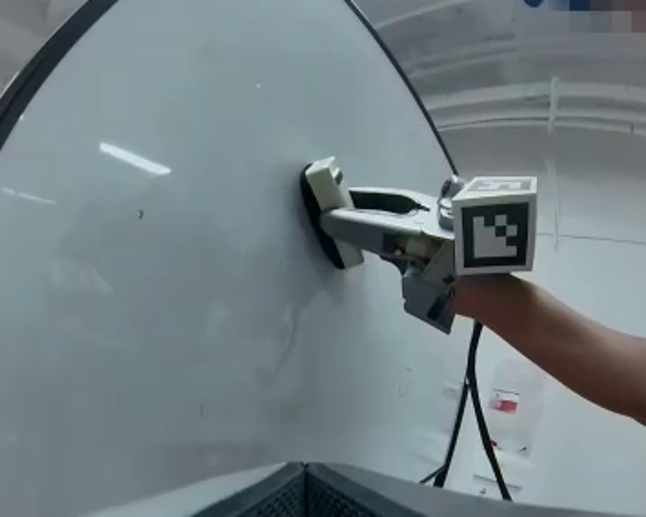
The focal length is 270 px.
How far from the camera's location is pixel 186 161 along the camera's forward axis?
21.5 centimetres

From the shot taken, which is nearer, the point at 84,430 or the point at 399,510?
the point at 399,510

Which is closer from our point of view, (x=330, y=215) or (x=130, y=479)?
(x=130, y=479)

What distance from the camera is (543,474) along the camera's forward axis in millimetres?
859

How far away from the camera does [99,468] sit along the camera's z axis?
12.2 centimetres

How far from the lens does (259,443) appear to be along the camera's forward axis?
22.9 cm

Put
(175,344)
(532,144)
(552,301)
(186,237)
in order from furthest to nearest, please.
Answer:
(532,144)
(552,301)
(186,237)
(175,344)

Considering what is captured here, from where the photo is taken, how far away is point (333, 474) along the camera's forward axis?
0.267 feet

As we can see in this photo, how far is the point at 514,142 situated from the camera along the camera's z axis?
1942 mm

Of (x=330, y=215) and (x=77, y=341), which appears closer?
(x=77, y=341)

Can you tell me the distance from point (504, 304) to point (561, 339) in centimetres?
6.8

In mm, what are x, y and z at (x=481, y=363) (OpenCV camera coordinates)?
(873, 526, 1310)

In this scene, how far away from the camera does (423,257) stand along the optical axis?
250mm

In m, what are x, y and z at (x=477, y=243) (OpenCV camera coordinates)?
(0.123, -0.017, 0.211)

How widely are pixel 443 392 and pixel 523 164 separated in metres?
1.951

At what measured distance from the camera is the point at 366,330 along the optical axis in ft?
1.271

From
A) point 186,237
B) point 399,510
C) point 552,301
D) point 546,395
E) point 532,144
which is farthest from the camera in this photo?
point 532,144

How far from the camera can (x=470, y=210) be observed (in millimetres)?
205

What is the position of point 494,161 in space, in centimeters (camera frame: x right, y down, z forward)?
(129.0, -79.4, 197.8)

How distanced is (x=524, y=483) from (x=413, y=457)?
996 millimetres

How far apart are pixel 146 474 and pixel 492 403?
1497 millimetres

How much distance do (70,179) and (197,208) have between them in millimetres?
98

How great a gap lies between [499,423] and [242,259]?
57.72 inches
